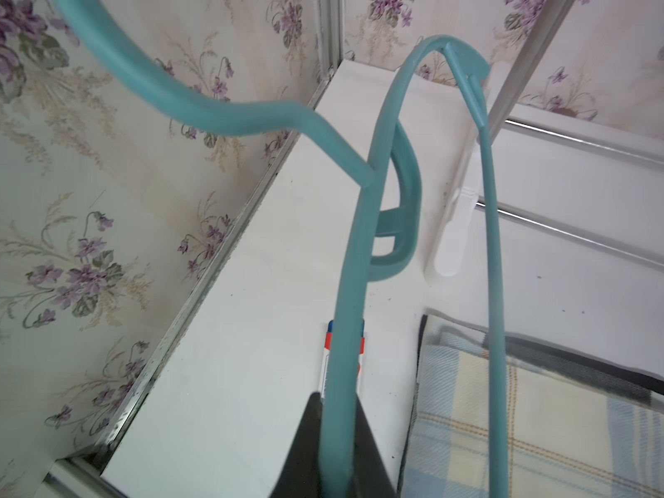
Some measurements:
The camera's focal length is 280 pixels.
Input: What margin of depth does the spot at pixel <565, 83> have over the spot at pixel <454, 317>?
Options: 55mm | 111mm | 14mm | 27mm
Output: 111mm
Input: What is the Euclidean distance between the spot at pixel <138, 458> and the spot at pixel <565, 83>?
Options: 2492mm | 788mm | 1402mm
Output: 788mm
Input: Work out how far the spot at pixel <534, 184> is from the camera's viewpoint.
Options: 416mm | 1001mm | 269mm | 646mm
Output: 416mm
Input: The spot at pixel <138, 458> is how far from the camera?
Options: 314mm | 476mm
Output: 314mm
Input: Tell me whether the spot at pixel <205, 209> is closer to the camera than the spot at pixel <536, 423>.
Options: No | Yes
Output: No
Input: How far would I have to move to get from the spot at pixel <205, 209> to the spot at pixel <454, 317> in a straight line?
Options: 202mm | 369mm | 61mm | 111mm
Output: 369mm
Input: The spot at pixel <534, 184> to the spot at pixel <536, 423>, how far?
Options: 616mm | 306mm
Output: 306mm
